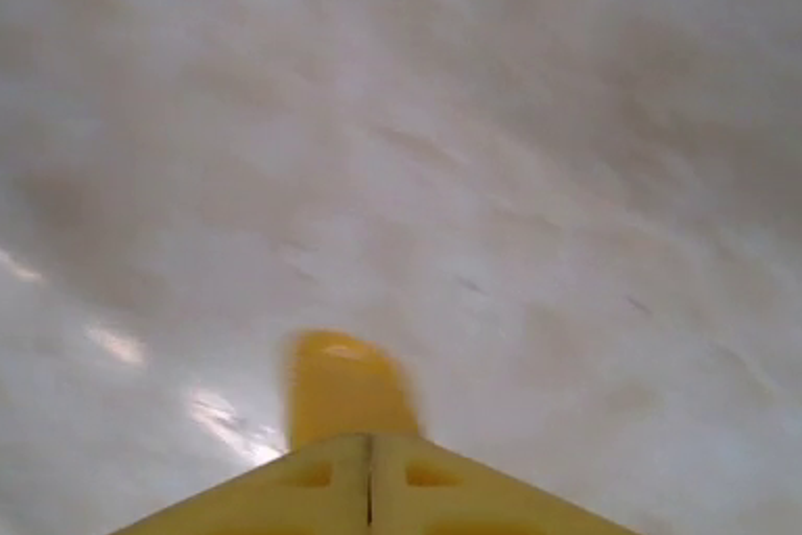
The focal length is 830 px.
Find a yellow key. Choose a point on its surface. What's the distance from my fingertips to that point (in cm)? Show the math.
Where the fingertips would meet: at (373, 476), depth ≈ 9.3 cm
Yellow key: at (337, 391), depth ≈ 23.4 cm
Ahead = object depth - fingertip depth = 23.4 - 9.3 = 14.1 cm
Right of the fingertips ≈ -0.9 cm
Down from the fingertips ≈ 2.9 cm
Straight-line distance = sqrt(ahead^2 + right^2 + down^2) = sqrt(14.1^2 + (-0.9)^2 + 2.9^2) = 14.4 cm
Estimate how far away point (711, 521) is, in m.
0.216
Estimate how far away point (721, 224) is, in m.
0.216
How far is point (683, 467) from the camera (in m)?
0.218
